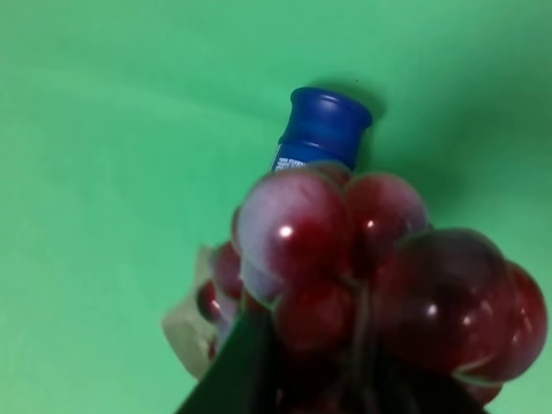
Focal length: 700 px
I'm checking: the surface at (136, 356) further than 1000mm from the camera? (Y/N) N.
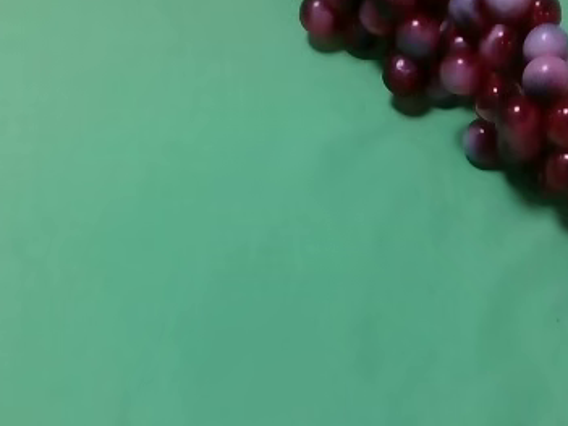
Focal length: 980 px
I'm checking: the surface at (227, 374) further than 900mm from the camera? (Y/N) N.
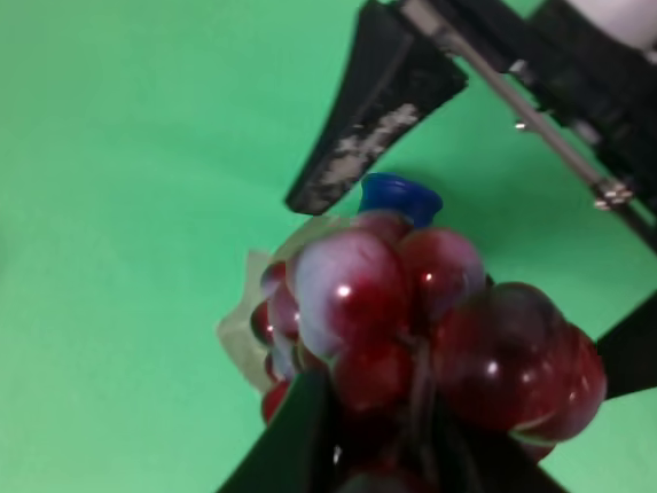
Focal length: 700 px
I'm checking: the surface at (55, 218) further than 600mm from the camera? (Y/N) N.
